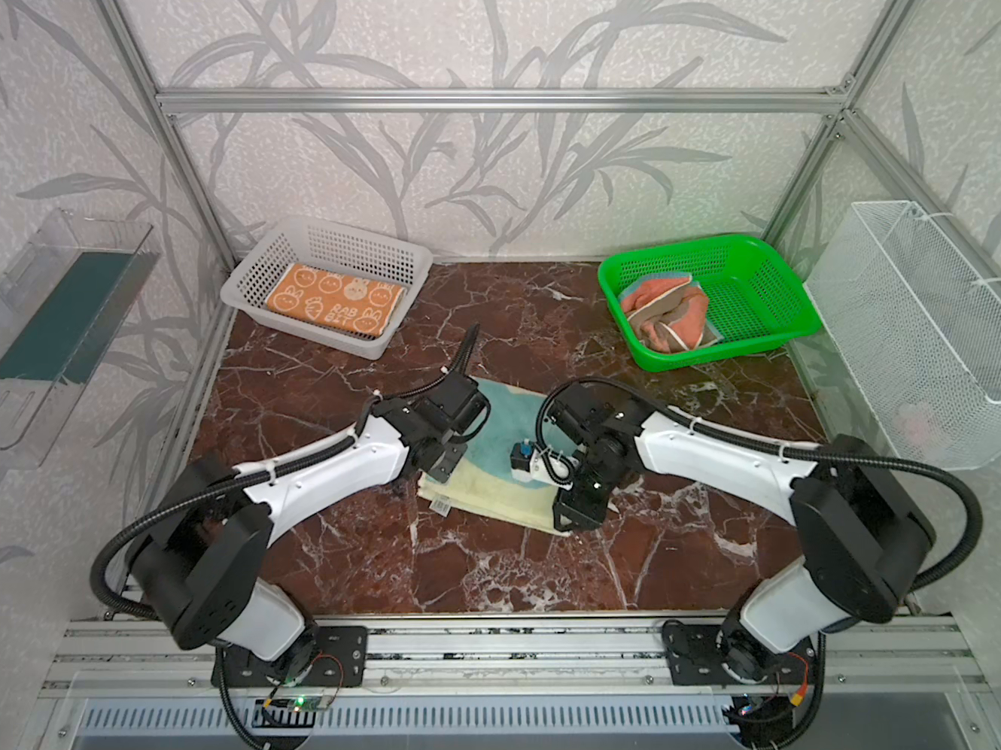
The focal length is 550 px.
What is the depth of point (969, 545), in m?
0.453
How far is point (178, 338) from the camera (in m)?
1.077
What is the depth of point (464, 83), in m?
0.967
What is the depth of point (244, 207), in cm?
116.8
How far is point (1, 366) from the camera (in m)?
0.664
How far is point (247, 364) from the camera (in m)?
1.069
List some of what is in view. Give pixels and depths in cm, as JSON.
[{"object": "white wire mesh basket", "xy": [895, 286], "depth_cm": 71.7}, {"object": "green plastic basket", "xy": [757, 301], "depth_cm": 115.9}, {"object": "pink object in wire basket", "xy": [912, 420], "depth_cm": 75.5}]
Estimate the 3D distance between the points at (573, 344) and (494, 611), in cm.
50.7
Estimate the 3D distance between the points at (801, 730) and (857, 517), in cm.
44.8
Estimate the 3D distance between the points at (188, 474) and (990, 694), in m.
1.029
